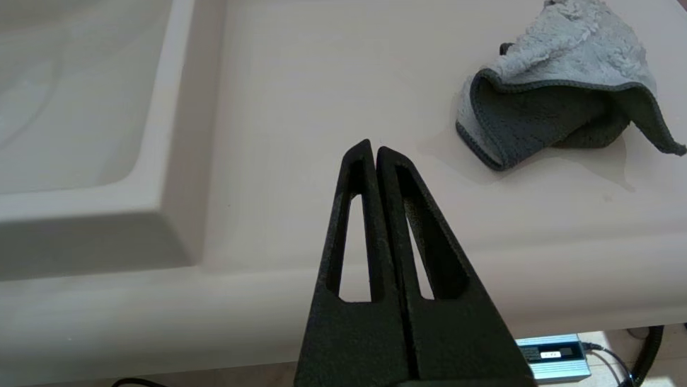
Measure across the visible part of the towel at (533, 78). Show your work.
True size ≈ 10.6 cm
Edge pixels: (464, 85), (648, 69)
Size in pixels = √((648 - 464)² + (85 - 69)²) = 185 px
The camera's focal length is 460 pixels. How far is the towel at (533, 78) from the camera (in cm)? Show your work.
Distance = focal length × true size / size in pixels = 460 × 10.6 / 185 = 26.4 cm
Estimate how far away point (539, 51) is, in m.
0.241
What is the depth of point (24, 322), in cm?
22.5
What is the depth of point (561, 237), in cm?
25.2
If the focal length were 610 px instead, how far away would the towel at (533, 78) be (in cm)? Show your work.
Distance = focal length × true size / size in pixels = 610 × 10.6 / 185 = 35.0 cm
